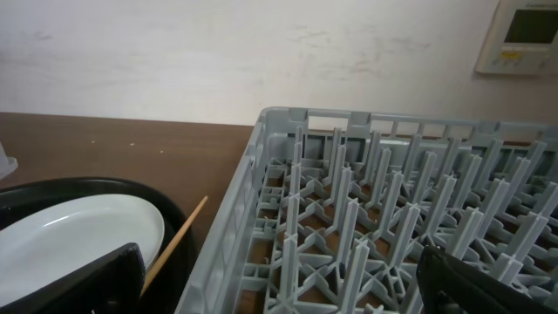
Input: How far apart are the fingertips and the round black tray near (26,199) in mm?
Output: 434 mm
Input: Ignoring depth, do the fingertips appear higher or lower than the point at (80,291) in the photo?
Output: higher
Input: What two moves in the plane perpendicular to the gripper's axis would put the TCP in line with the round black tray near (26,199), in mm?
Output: 335 mm left, then 135 mm down
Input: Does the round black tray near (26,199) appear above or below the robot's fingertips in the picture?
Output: above
